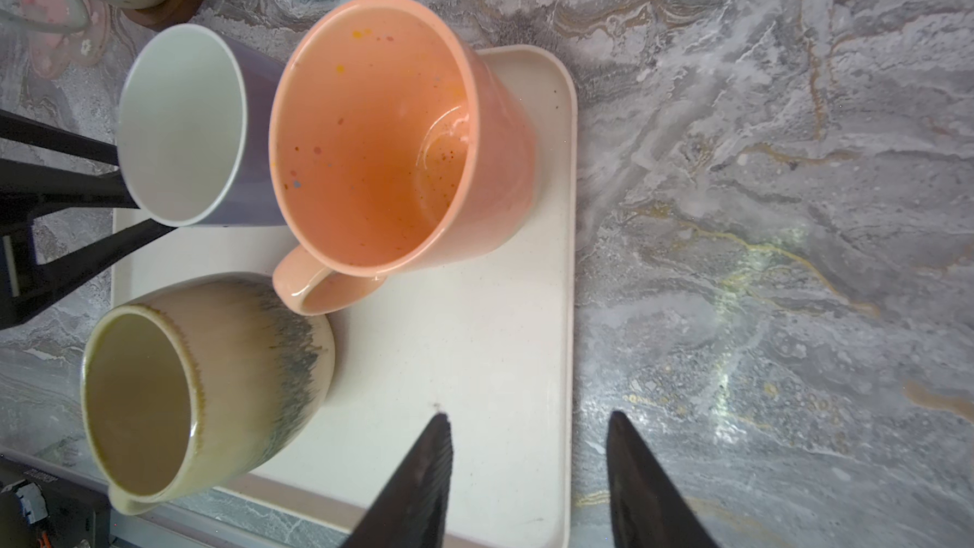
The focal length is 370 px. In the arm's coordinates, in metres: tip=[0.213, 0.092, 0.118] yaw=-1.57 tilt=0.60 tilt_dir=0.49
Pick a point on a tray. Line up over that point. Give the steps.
Tray: pixel (477, 358)
Spot straight below the gripper: (584, 334)
Offset right in the picture ≈ -0.062 m
Offset up in the picture ≈ -0.016 m
Picture right, in the arm's axes = (cos(yaw), sin(yaw)) = (cos(-1.57), sin(-1.57)) = (0.001, -1.000)
Picture up, in the arm's axes = (-sin(yaw), cos(yaw)) = (1.000, 0.001)
Move = offset right × picture right + offset up × picture up = -0.062 × (0.001, -1.000) + (-0.016) × (1.000, 0.001) = (-0.016, 0.062) m
Target = tip + move = (0.213, 0.092) + (-0.016, 0.062) = (0.197, 0.154) m
Distance to move = √((-0.016)² + 0.062²) = 0.064 m
Lined up already (within 0.02 m)? 0.064 ≥ 0.02, so no
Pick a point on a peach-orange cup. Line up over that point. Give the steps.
Peach-orange cup: pixel (401, 135)
Spot straight below the gripper: (584, 334)
Offset right in the picture ≈ -0.093 m
Offset up in the picture ≈ 0.101 m
Picture right, in the arm's axes = (cos(yaw), sin(yaw)) = (cos(-1.57), sin(-1.57)) = (0.001, -1.000)
Picture up, in the arm's axes = (-sin(yaw), cos(yaw)) = (1.000, 0.001)
Move = offset right × picture right + offset up × picture up = -0.093 × (0.001, -1.000) + 0.101 × (1.000, 0.001) = (0.101, 0.093) m
Target = tip + move = (0.213, 0.092) + (0.101, 0.093) = (0.314, 0.185) m
Distance to move = √(0.101² + 0.093²) = 0.137 m
Lined up already (within 0.02 m)? 0.137 ≥ 0.02, so no
